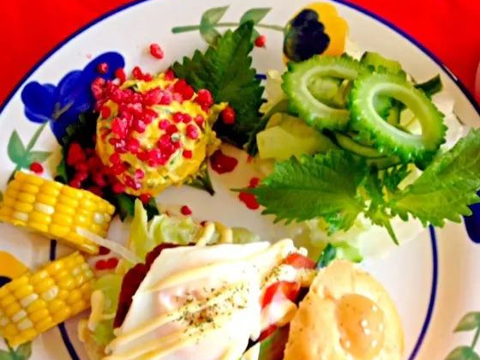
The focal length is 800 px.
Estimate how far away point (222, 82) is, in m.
0.366
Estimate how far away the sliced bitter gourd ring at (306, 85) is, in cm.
34.5
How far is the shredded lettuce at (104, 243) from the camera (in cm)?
35.4
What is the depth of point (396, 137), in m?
0.335
